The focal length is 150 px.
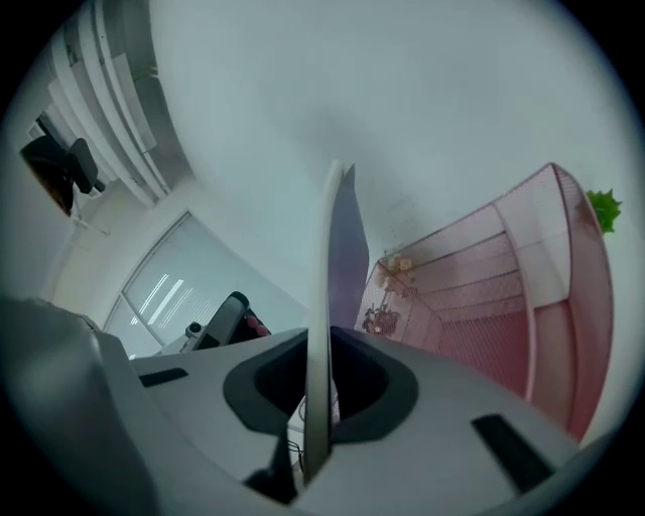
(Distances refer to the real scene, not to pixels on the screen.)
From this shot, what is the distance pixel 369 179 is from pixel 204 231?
145.2 centimetres

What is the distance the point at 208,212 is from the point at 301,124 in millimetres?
1336

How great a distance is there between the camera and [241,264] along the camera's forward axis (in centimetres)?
122.9

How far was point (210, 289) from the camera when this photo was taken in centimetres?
109.3

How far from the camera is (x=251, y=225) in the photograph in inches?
48.76

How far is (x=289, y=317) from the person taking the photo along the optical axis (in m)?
1.25

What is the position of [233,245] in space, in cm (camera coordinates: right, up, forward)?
(-78.1, 7.9, 122.6)

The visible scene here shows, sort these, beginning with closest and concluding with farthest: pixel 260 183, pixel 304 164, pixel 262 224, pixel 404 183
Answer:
pixel 404 183
pixel 304 164
pixel 260 183
pixel 262 224

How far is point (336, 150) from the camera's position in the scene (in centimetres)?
37.0

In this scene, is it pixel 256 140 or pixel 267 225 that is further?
pixel 267 225

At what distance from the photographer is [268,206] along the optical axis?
808mm

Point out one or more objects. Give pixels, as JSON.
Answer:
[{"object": "organizer", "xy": [505, 293]}, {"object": "notebook", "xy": [325, 302]}]

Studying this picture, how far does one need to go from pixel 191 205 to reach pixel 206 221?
25.9 cm

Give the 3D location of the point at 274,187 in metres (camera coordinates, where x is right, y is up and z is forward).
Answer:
(-0.219, 0.305, 0.651)

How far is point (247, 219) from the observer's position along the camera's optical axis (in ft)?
3.88

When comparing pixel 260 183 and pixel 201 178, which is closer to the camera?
pixel 260 183

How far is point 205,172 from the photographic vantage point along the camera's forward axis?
984 millimetres

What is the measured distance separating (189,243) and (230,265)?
0.45 m
